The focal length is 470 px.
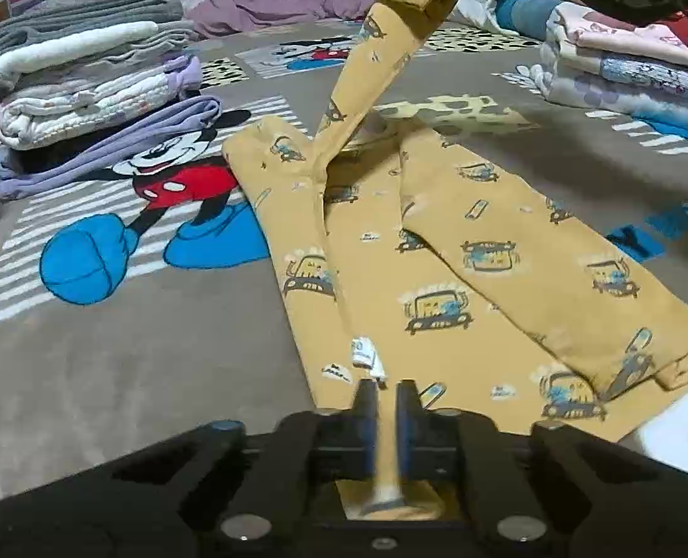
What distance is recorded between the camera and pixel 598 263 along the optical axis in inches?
9.05

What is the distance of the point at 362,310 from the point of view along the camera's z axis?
0.223 m

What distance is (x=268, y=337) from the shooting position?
21.5 cm

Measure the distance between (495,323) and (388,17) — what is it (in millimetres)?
254

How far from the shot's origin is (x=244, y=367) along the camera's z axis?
0.659 feet

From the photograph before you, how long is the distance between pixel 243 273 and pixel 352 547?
21.2 centimetres

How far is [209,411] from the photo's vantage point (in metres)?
0.183

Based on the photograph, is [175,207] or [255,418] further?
[175,207]

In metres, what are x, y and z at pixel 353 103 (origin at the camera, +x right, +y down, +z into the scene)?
(0.006, -0.126, 0.320)

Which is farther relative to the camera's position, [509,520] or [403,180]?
[403,180]

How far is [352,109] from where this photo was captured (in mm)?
319

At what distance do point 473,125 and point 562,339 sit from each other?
0.300m

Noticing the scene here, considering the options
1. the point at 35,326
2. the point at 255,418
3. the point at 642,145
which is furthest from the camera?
the point at 642,145

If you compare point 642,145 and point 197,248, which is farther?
point 642,145

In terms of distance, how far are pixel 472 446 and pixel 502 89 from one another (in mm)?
544

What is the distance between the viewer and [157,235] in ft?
0.984

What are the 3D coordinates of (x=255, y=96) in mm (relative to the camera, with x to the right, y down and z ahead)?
(-117, -234, 561)

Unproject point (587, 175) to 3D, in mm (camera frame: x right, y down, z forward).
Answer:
(193, -84, 329)

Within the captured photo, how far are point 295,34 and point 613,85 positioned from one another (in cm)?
86.3

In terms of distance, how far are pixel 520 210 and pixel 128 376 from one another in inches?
9.54

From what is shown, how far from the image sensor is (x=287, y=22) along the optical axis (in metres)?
1.241

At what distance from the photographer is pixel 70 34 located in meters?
0.378

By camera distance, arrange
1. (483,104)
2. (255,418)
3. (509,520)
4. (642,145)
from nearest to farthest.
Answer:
1. (509,520)
2. (255,418)
3. (642,145)
4. (483,104)
